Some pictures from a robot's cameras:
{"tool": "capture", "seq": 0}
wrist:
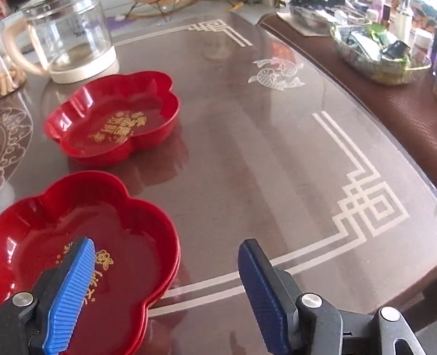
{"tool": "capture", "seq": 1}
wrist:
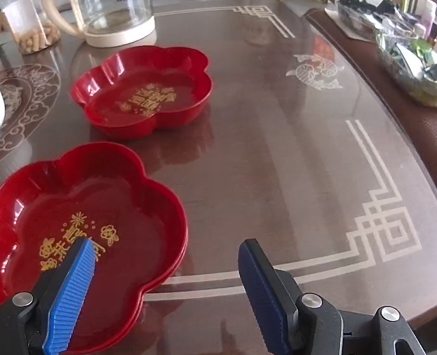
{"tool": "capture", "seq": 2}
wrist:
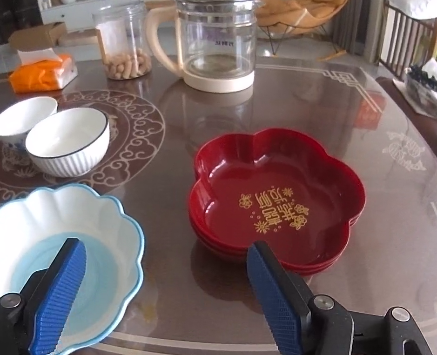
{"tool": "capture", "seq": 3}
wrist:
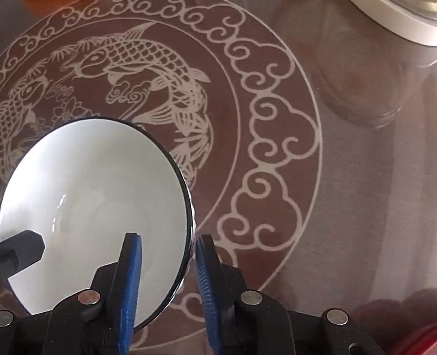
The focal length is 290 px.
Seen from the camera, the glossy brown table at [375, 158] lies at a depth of 17.5 centimetres.
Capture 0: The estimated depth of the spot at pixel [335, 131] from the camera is 33.8 centimetres.
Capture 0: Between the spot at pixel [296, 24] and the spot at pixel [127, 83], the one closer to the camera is the spot at pixel [127, 83].
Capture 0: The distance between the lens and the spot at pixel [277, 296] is 8.3 centimetres.
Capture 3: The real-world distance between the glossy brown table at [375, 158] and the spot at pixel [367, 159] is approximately 0.7 centimetres.
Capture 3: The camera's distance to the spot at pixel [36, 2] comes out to 26.6 centimetres.
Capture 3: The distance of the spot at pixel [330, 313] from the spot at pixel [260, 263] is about 9.4 centimetres.
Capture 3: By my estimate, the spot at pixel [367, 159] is 17.6 centimetres from the camera.
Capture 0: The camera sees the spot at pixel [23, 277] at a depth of 20.6 centimetres.
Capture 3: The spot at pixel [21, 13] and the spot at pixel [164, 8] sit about 22.0 centimetres from each other.
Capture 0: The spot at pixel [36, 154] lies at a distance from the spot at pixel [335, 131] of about 40.4 centimetres.
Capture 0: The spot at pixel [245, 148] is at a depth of 32.8 centimetres.
